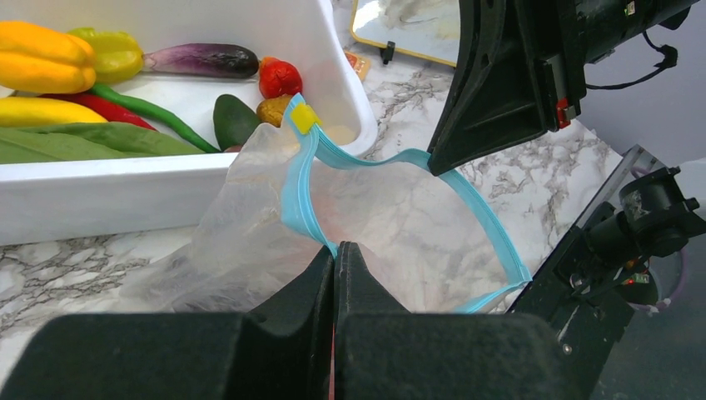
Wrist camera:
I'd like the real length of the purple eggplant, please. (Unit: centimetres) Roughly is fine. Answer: 14
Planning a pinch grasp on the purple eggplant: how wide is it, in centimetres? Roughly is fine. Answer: 4
